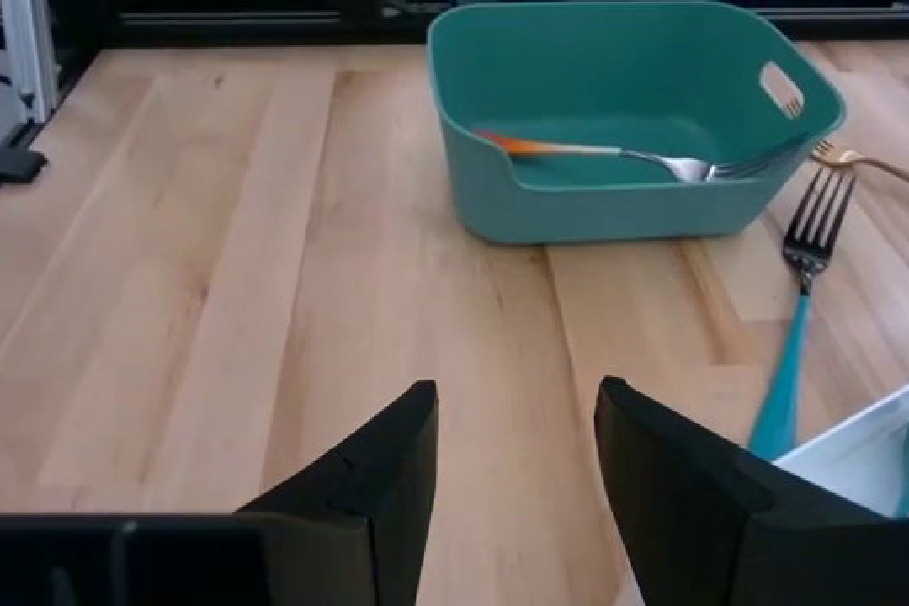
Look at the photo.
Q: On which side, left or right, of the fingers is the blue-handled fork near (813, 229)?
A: right
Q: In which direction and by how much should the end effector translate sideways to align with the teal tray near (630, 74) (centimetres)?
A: right 9.7 cm
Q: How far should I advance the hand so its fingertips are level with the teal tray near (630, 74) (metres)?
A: 0.304 m
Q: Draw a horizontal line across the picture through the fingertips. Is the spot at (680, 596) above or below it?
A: below
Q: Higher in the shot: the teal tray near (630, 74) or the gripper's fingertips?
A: the teal tray near (630, 74)
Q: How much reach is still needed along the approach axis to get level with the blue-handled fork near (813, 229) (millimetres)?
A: 225 mm
